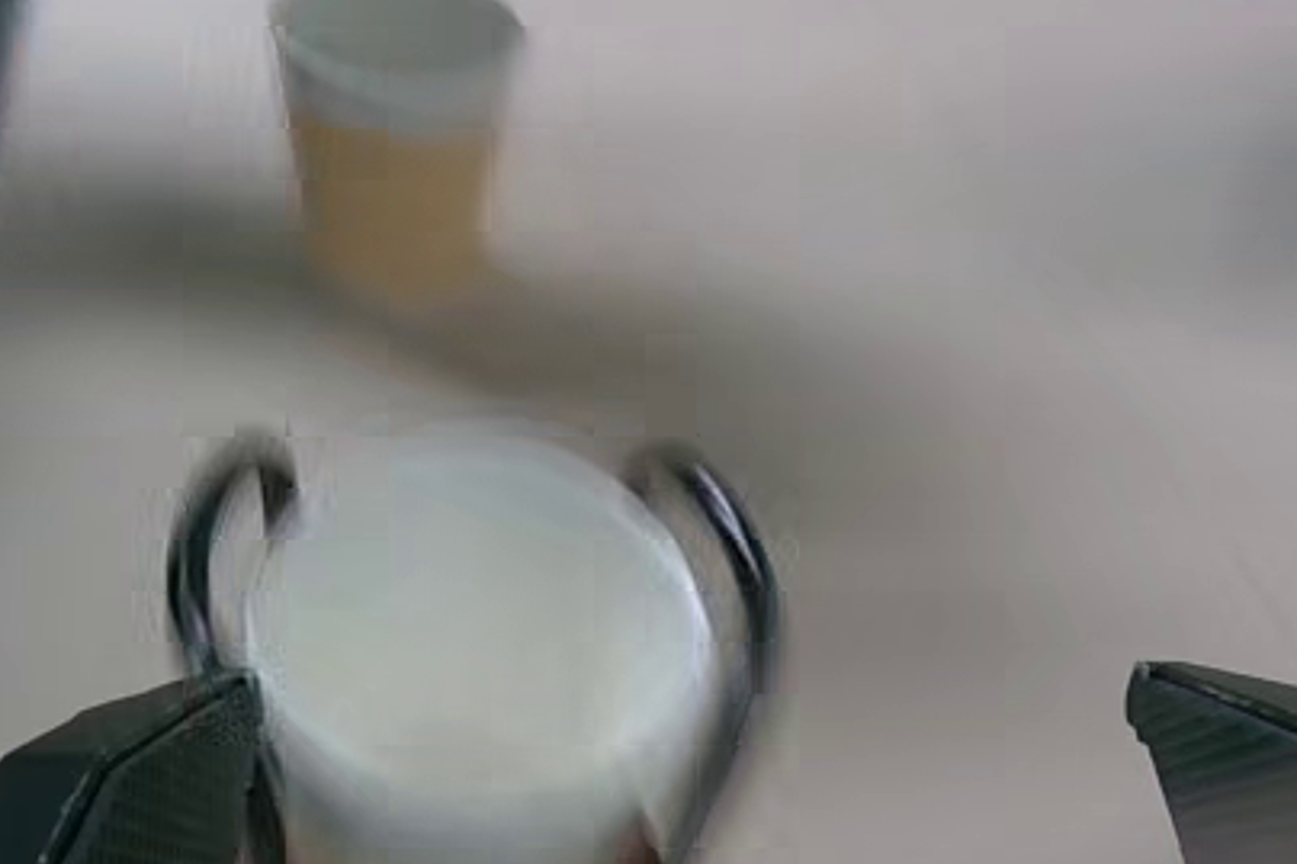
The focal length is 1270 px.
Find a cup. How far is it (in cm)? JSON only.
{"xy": [396, 52], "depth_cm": 39.0}
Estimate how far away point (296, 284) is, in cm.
41.4
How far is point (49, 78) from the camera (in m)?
0.465
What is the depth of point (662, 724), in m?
0.173
